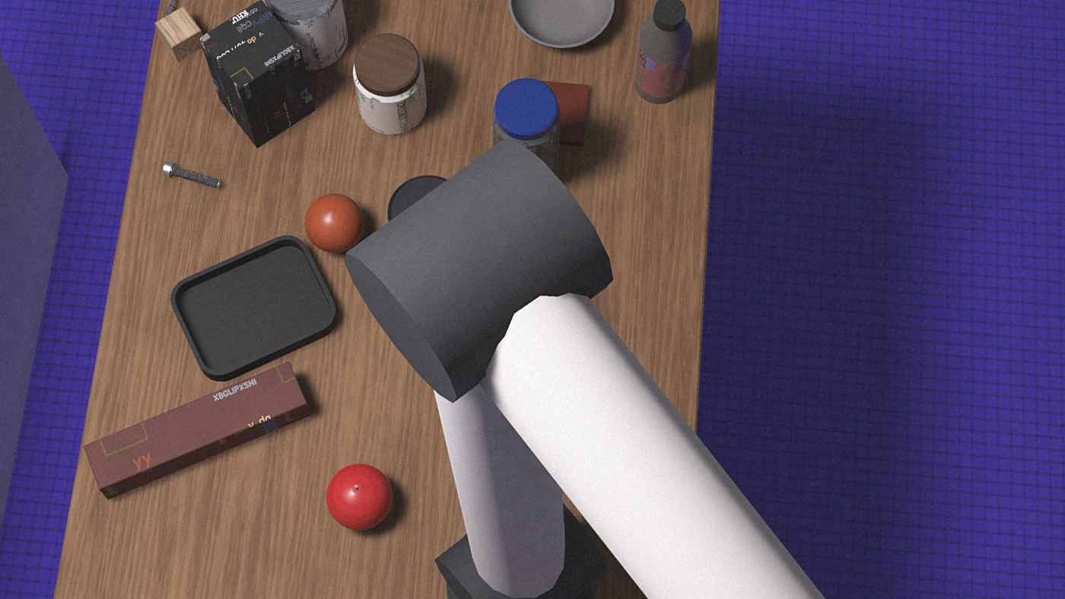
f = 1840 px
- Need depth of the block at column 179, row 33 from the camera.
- 1.82 m
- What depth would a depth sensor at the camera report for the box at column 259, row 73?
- 1.70 m
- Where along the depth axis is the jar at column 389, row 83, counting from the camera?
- 1.73 m
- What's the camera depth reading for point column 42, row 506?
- 2.37 m
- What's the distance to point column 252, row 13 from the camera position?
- 1.72 m
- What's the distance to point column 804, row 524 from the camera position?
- 2.37 m
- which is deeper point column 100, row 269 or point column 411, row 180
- point column 100, row 269
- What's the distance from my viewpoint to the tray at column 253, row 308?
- 1.75 m
